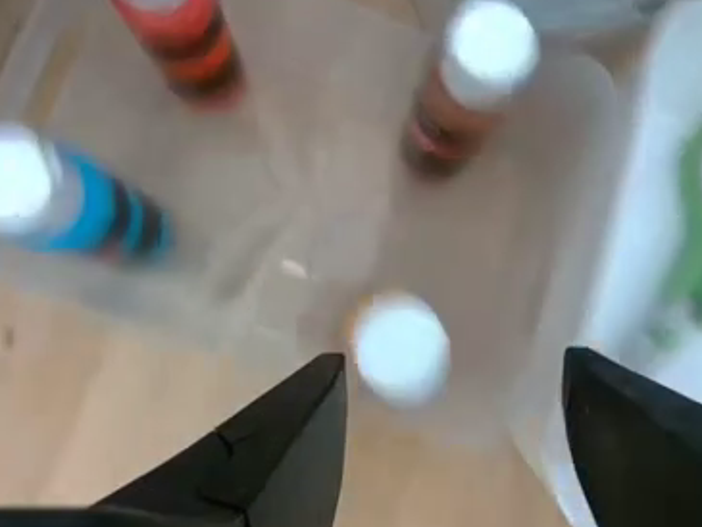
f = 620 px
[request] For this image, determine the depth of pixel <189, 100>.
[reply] around 28.0 centimeters
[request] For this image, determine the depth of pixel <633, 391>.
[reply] around 8.3 centimeters
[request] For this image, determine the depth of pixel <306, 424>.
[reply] around 7.8 centimeters
